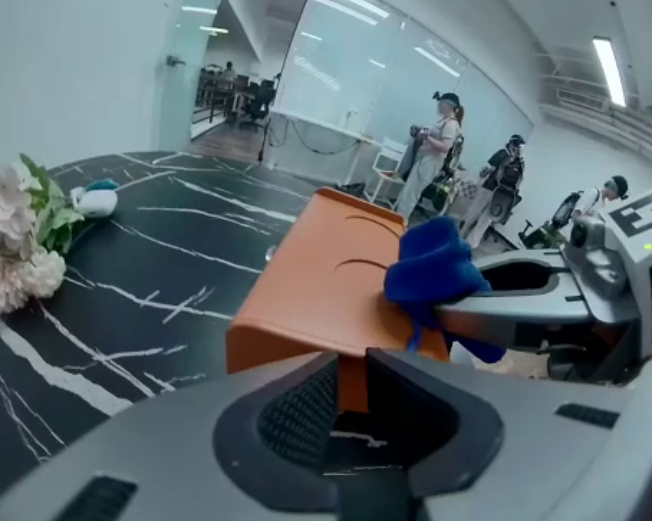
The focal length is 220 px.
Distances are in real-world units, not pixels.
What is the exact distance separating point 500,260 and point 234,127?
4.71m

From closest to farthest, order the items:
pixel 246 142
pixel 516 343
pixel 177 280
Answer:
pixel 516 343
pixel 177 280
pixel 246 142

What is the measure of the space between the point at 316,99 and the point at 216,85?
2.69 metres

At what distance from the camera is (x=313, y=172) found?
234.6 cm

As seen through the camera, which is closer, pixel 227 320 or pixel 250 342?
pixel 250 342

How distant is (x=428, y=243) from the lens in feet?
0.45

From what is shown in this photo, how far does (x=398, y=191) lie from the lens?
249.5 cm

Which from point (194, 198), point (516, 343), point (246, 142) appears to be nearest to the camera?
point (516, 343)

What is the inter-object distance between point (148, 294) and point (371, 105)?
8.789 feet

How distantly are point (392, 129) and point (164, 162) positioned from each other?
2.58 metres

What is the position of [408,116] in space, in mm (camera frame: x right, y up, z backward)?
(975, 1737, -2170)

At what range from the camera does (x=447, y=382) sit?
0.216 feet

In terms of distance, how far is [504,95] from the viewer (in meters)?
1.96

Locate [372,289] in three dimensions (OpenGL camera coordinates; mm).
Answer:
(36, -23, -168)

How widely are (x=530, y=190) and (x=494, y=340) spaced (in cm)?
450.6

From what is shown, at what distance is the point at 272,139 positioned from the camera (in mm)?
2044

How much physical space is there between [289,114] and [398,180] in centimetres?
145.8

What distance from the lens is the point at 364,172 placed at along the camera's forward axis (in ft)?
8.00

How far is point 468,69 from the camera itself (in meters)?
1.77

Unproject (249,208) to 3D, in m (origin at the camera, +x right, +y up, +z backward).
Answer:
(-0.129, 0.085, -0.349)

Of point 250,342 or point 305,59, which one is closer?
point 250,342

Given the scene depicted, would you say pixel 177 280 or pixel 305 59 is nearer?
pixel 177 280

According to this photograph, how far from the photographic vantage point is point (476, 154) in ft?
8.41
